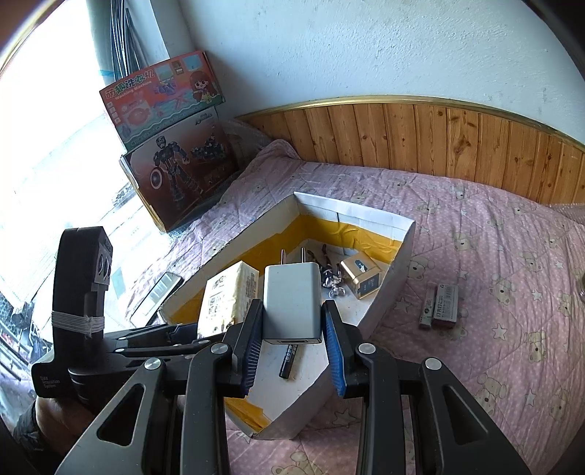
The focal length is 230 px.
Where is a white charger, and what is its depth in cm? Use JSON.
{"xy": [293, 303], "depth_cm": 11.3}
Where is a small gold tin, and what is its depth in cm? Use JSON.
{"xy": [361, 276], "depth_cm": 31.7}
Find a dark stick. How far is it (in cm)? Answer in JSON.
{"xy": [288, 360], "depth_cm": 28.4}
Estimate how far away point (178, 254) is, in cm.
59.0
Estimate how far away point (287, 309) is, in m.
0.111
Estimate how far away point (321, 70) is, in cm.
52.3
